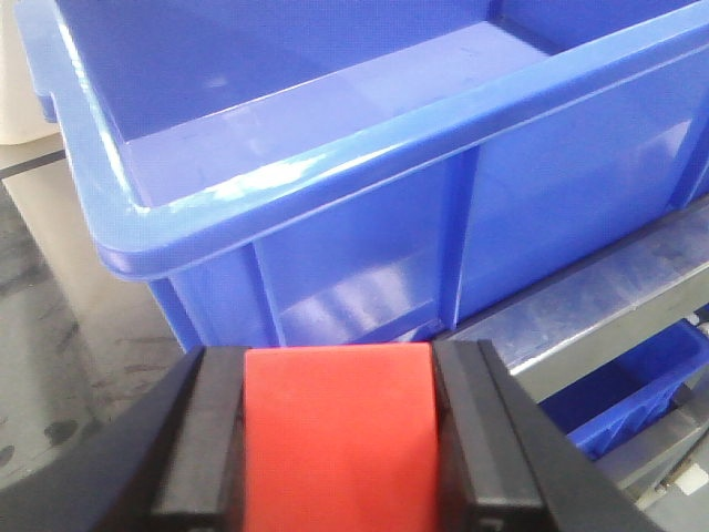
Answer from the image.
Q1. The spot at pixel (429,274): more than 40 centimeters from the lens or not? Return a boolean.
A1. False

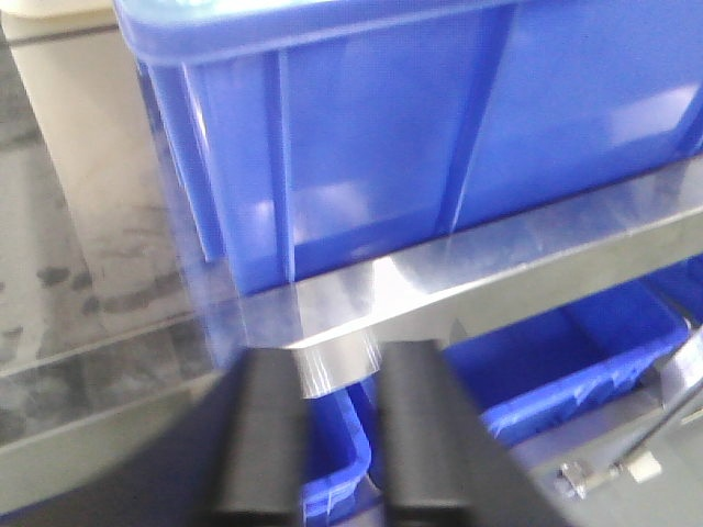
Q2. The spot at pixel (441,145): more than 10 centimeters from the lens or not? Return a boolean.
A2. True

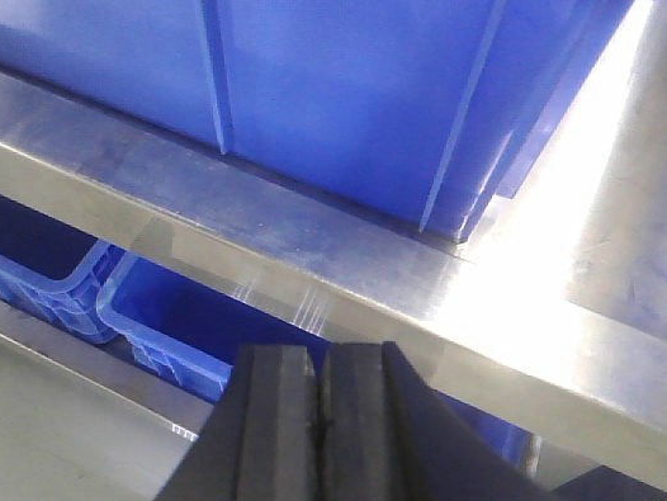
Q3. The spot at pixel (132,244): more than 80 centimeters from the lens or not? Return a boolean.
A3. False

